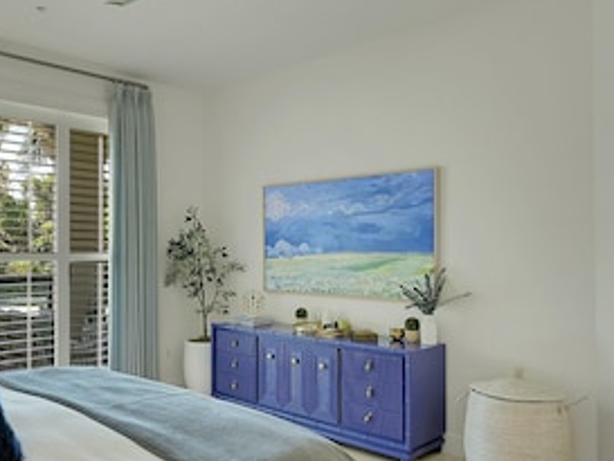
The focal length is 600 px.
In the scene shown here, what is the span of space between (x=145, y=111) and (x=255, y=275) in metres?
1.61

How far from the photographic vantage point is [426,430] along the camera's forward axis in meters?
3.70

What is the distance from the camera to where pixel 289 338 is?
4134 mm

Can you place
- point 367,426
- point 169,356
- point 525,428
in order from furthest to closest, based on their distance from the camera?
point 169,356 → point 367,426 → point 525,428

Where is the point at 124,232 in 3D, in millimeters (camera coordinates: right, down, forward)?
(-1454, 22, 4580)

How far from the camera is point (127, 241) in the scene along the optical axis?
4591 millimetres

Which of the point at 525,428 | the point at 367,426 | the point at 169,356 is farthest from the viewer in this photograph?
the point at 169,356

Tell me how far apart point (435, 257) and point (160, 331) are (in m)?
2.38

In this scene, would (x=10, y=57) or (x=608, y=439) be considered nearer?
(x=608, y=439)

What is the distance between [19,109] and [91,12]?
3.57ft

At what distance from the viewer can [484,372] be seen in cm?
371

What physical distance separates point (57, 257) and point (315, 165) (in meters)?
2.07

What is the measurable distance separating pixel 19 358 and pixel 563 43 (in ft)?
13.1

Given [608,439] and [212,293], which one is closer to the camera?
[608,439]

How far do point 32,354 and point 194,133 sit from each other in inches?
91.2

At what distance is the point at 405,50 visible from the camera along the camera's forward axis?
4.11 meters

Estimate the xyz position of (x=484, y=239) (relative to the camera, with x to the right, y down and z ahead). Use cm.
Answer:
(103, 6, 374)

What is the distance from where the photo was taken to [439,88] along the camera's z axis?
3954 millimetres

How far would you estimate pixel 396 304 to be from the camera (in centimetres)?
410

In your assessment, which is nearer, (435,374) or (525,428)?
(525,428)

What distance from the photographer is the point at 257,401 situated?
14.1 ft

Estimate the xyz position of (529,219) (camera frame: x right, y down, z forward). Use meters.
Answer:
(1.23, -0.06, 3.58)

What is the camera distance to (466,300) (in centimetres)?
381
